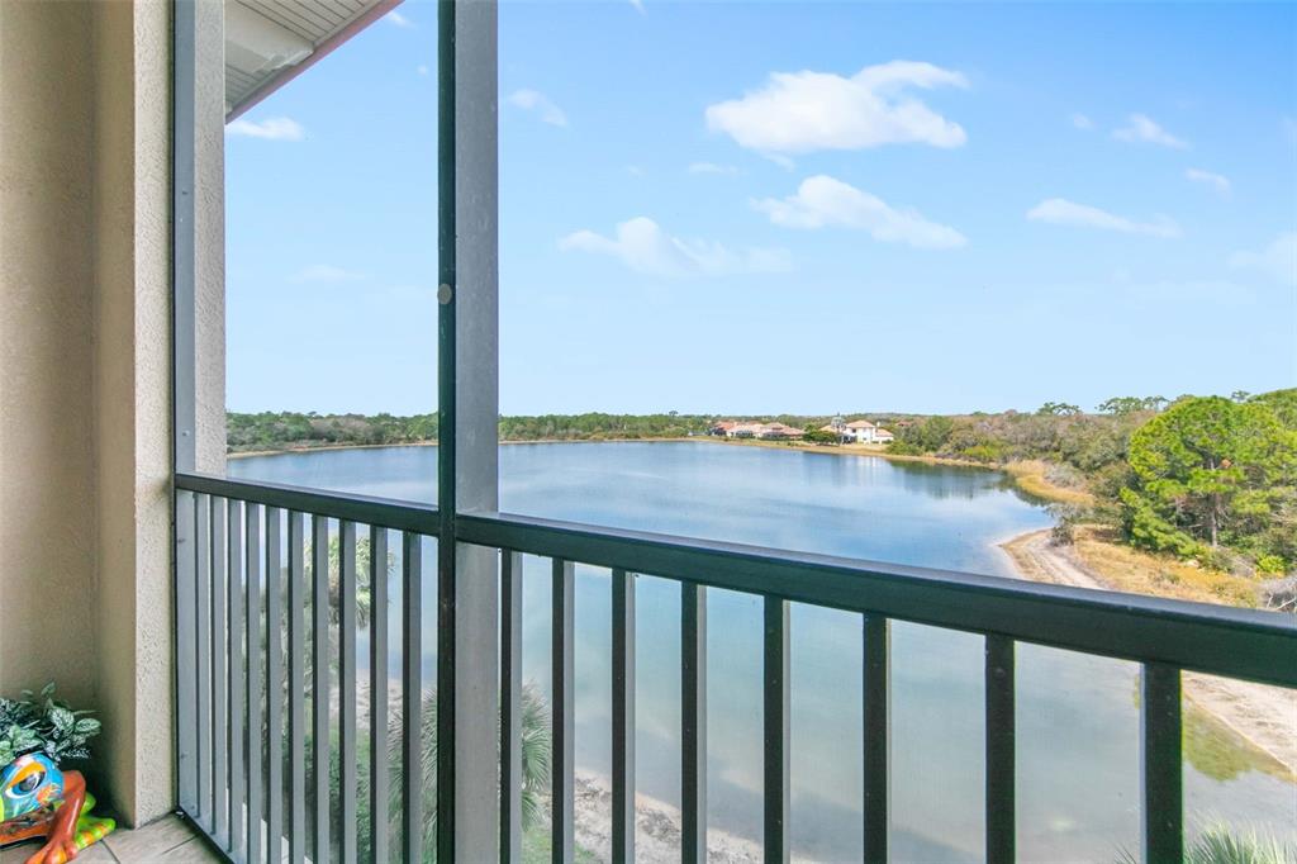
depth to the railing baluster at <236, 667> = 2.38 metres
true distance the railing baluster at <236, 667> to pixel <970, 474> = 2.09 metres
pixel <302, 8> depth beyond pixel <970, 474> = 1.37 metres
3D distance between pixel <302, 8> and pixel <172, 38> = 0.68 metres
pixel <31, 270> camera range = 2.60 metres
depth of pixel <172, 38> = 2.55 metres
